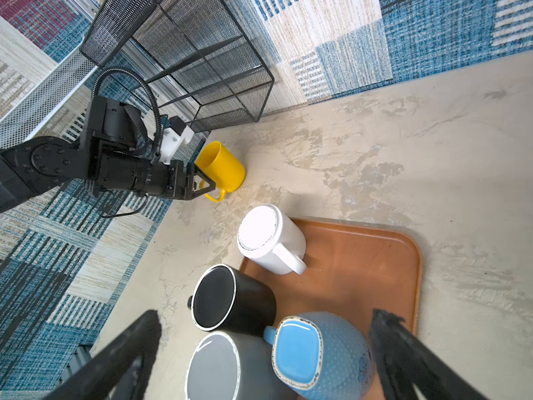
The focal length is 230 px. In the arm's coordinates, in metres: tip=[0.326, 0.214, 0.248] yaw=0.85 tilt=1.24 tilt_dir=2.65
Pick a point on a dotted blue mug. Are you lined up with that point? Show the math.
Dotted blue mug: at (299, 350)
Spot straight below the gripper: (381, 371)
Gap right in the image ≈ -0.045 m
Gap up in the image ≈ 0.009 m
Image right, in the arm's axes = (cos(yaw), sin(yaw)) = (cos(0.85), sin(0.85)) = (0.660, 0.751)
Image up, in the arm's axes = (-sin(yaw), cos(yaw)) = (-0.751, 0.660)
Move = gap right × image right + gap up × image up = -0.045 × (0.660, 0.751) + 0.009 × (-0.751, 0.660) = (-0.036, -0.028) m
Target = tip + move = (0.326, 0.214) + (-0.036, -0.028) = (0.290, 0.186) m
Distance to move = √((-0.036)² + (-0.028)²) = 0.046 m
Lined up (within 0.02 m)? 0.046 ≥ 0.02, so no
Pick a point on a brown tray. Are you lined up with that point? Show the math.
Brown tray: at (364, 249)
Spot straight below the gripper: (381, 371)
Gap right in the image ≈ 0.020 m (as if seen from straight overhead; perspective puts the point's pixel left of the landing spot)
Gap up in the image ≈ 0.127 m
Image right, in the arm's axes = (cos(yaw), sin(yaw)) = (cos(0.85), sin(0.85)) = (0.660, 0.751)
Image up, in the arm's axes = (-sin(yaw), cos(yaw)) = (-0.751, 0.660)
Move = gap right × image right + gap up × image up = 0.020 × (0.660, 0.751) + 0.127 × (-0.751, 0.660) = (-0.082, 0.099) m
Target = tip + move = (0.326, 0.214) + (-0.082, 0.099) = (0.244, 0.313) m
Distance to move = √((-0.082)² + 0.099²) = 0.129 m
Lined up (within 0.02 m)? 0.129 ≥ 0.02, so no
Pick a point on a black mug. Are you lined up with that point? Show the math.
Black mug: at (216, 298)
Spot straight below the gripper: (381, 371)
Gap right in the image ≈ -0.163 m
Gap up in the image ≈ 0.075 m
Image right, in the arm's axes = (cos(yaw), sin(yaw)) = (cos(0.85), sin(0.85)) = (0.660, 0.751)
Image up, in the arm's axes = (-sin(yaw), cos(yaw)) = (-0.751, 0.660)
Move = gap right × image right + gap up × image up = -0.163 × (0.660, 0.751) + 0.075 × (-0.751, 0.660) = (-0.164, -0.073) m
Target = tip + move = (0.326, 0.214) + (-0.164, -0.073) = (0.162, 0.141) m
Distance to move = √((-0.164)² + (-0.073)²) = 0.180 m
Lined up (within 0.02 m)? 0.180 ≥ 0.02, so no
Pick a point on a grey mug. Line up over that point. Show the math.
Grey mug: at (216, 363)
Spot straight below the gripper: (381, 371)
Gap right in the image ≈ -0.138 m
Gap up in the image ≈ 0.006 m
Image right, in the arm's axes = (cos(yaw), sin(yaw)) = (cos(0.85), sin(0.85)) = (0.660, 0.751)
Image up, in the arm's axes = (-sin(yaw), cos(yaw)) = (-0.751, 0.660)
Move = gap right × image right + gap up × image up = -0.138 × (0.660, 0.751) + 0.006 × (-0.751, 0.660) = (-0.096, -0.100) m
Target = tip + move = (0.326, 0.214) + (-0.096, -0.100) = (0.230, 0.114) m
Distance to move = √((-0.096)² + (-0.100)²) = 0.139 m
Lined up already (within 0.02 m)? 0.139 ≥ 0.02, so no
